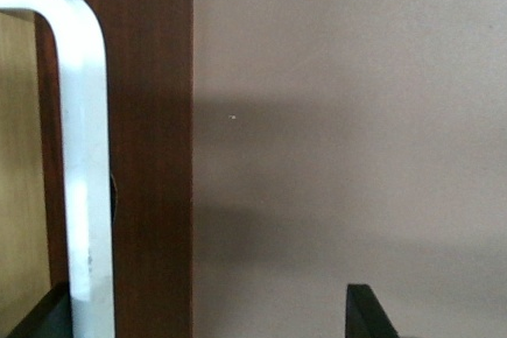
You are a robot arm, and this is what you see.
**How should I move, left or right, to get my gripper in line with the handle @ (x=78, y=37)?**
Left

